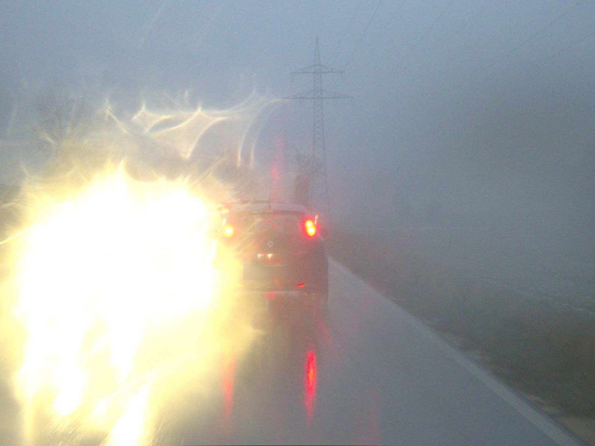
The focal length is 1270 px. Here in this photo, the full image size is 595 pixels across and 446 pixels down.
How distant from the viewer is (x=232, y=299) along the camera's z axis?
17022 mm

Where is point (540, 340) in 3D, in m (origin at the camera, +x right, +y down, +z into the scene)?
(2.54, 1.22, 13.37)

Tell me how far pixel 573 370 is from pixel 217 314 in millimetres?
6848

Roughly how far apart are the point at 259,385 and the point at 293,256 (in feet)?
5.85

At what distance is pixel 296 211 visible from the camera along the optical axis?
17149mm

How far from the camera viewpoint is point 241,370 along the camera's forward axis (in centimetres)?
1712

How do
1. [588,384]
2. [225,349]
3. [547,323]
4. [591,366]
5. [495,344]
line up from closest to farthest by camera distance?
[588,384]
[591,366]
[495,344]
[547,323]
[225,349]

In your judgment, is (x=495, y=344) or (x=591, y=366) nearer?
(x=591, y=366)

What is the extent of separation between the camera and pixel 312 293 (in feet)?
56.4

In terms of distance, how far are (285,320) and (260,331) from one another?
36 cm

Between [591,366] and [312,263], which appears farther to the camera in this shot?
[312,263]

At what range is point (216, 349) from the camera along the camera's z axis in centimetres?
1693

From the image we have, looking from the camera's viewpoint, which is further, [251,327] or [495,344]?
[251,327]

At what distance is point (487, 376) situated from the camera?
11.0 meters

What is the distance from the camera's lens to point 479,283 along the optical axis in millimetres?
19525

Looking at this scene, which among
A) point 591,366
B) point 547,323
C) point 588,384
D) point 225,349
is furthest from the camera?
point 225,349

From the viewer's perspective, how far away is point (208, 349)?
1694 centimetres

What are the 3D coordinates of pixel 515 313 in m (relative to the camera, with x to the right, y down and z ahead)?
(2.60, 1.08, 15.27)

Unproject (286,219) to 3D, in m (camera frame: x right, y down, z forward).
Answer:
(-0.14, -0.05, 17.24)

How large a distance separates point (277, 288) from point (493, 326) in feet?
11.4

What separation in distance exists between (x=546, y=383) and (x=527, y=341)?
10.5ft

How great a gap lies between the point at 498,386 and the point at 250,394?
7013 millimetres

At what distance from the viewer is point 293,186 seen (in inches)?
676
